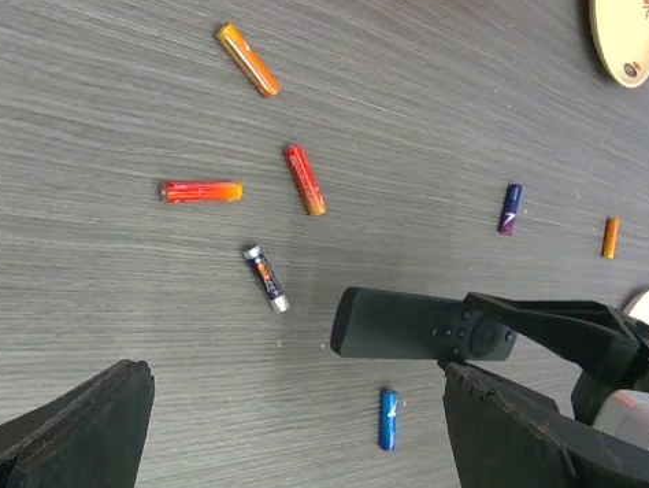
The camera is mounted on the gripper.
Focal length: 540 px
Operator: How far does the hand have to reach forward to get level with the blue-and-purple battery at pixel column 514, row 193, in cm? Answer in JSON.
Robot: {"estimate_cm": 27.6}
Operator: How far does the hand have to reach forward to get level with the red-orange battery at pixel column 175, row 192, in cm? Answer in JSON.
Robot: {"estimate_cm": 13.3}
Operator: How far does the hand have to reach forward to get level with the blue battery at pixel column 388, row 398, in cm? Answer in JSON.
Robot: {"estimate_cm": 11.1}
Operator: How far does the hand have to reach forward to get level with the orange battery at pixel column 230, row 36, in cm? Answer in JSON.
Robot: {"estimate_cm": 20.2}
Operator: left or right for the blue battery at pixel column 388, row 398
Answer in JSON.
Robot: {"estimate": "right"}
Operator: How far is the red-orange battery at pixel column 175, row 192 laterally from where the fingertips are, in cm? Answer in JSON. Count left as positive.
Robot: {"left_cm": 6.2}
